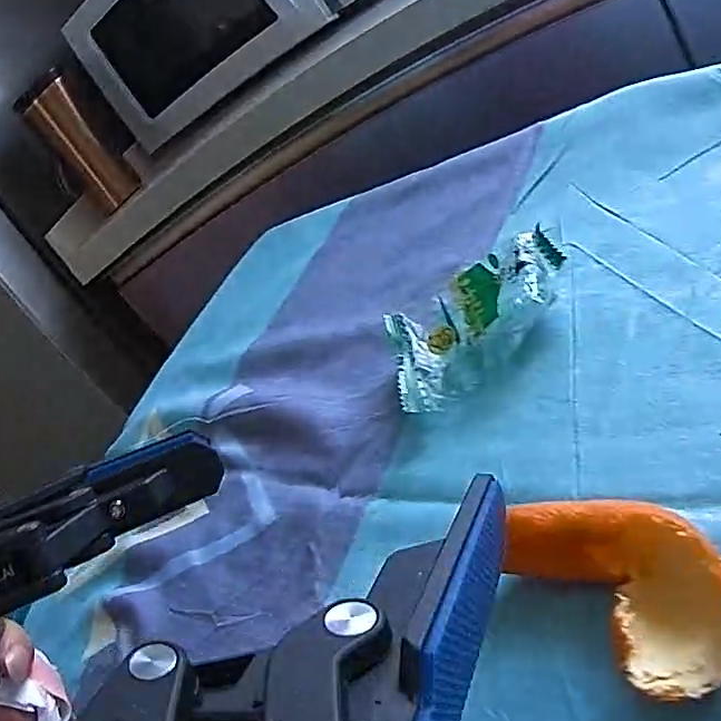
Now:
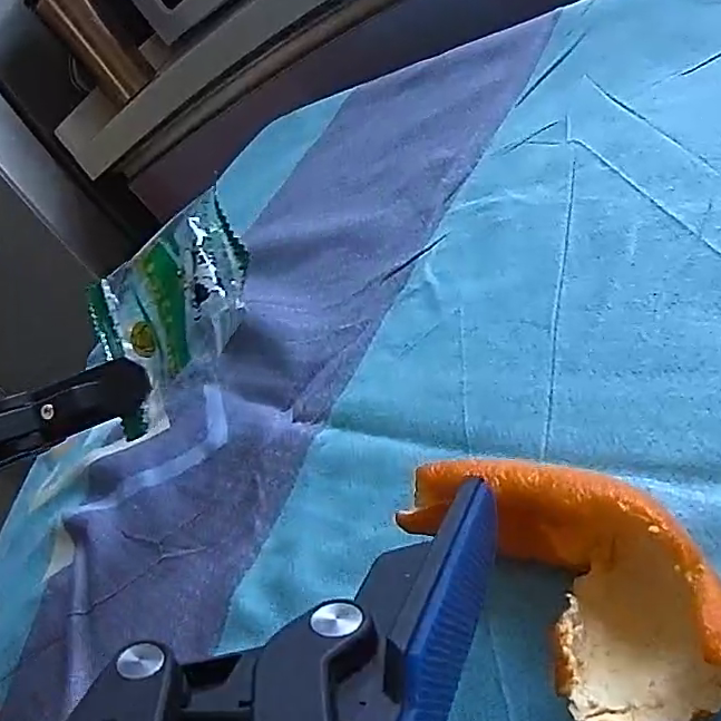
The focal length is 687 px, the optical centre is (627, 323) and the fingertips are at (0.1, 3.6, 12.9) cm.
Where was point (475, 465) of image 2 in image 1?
[527, 509]
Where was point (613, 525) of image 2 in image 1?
[648, 536]
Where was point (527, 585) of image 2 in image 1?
[581, 599]
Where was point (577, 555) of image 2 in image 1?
[620, 568]
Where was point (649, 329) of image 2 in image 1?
[654, 395]
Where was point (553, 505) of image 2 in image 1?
[596, 527]
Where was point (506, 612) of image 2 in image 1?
[564, 623]
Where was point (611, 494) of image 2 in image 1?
[645, 512]
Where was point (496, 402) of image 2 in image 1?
[532, 465]
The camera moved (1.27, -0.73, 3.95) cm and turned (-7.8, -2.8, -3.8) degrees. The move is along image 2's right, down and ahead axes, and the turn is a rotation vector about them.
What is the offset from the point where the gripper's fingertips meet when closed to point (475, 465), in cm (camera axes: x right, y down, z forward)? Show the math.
Match in image 1: (527, 509)
Lens distortion: small
Without the rotation = (527, 509) rotated by (7.8, 2.8, 3.8) degrees = (555, 405)
Disparity in x = 555 - 475 = 80 px
Pixels from centre = 555 - 627 = -72 px
Depth = (focal length * move right - pixels from centre * move ahead) / disparity = (687 * 1.27 - (-72) * 3.95) / 80 = (872.49 - (-284.4)) / 80 = 1156.89 / 80 = 14.5 cm
Right of the camera = (x - centre x) * depth / focal length = (475 - 627) * 14.5 / 687 = -3.2 cm
Down from the camera = (y - centre y) * depth / focal length = (465 - 323) * 14.5 / 687 = 3.0 cm
Offset = (right, down, depth) - fingertips = (-3.2, 3.0, 14.5) - (0.1, 3.6, 12.9) = (-3.3, -0.6, 1.6) cm
If I closed now, would that point be between the fingertips? no
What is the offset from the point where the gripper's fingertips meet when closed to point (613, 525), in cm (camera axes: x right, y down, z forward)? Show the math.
Match in image 1: (648, 536)
Lens distortion: small
Without the rotation = (648, 536) rotated by (7.8, 2.8, 3.8) degrees = (670, 439)
Disparity in y = 439 - 525 = -86 px
Pixels from centre = 439 - 323 = 116 px
Depth = (focal length * move down - pixels from centre * move ahead) / disparity = (687 * (-0.73) - 116 * 3.95) / (-86) = (-501.51 - 458.2) / (-86) = -959.71 / (-86) = 11.2 cm
Right of the camera = (x - centre x) * depth / focal length = (613 - 627) * 11.2 / 687 = -0.2 cm
Down from the camera = (y - centre y) * depth / focal length = (525 - 323) * 11.2 / 687 = 3.3 cm
Offset = (right, down, depth) - fingertips = (-0.2, 3.3, 11.2) - (0.1, 3.6, 12.9) = (-0.3, -0.3, -1.7) cm
If I closed now, would that point be between the fingertips? yes
